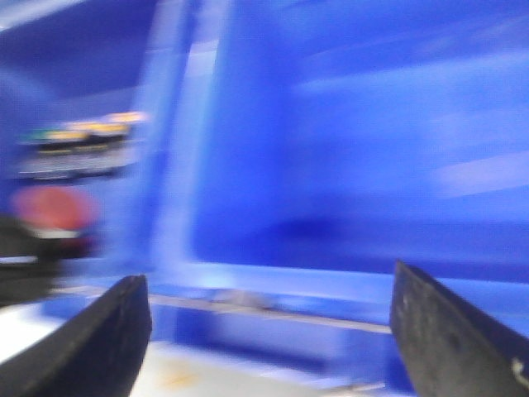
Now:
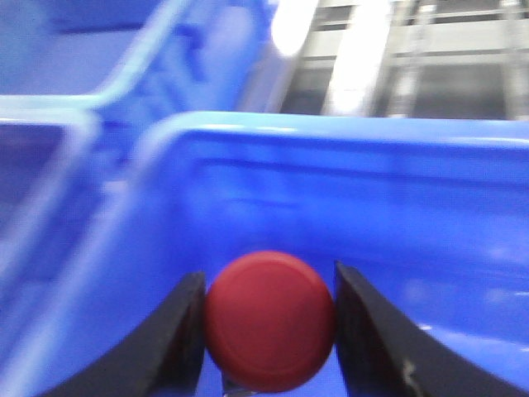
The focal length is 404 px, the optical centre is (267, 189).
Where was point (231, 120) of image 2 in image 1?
out of view
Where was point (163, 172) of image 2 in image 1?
out of view
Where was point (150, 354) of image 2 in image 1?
on the gripper
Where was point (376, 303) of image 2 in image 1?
on the gripper
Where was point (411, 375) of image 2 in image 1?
on the gripper
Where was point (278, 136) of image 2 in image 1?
out of view
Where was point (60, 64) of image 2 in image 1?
out of view
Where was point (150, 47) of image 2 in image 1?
out of view
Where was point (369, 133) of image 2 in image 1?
out of view
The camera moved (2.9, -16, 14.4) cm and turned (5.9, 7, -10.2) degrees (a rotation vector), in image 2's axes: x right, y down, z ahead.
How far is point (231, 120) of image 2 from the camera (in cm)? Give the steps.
In image 1: out of view, so can't triangulate
Estimated depth ≈ 25.0 cm
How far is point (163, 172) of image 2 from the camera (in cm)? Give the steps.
In image 1: out of view, so can't triangulate
Estimated depth ≈ 25.0 cm
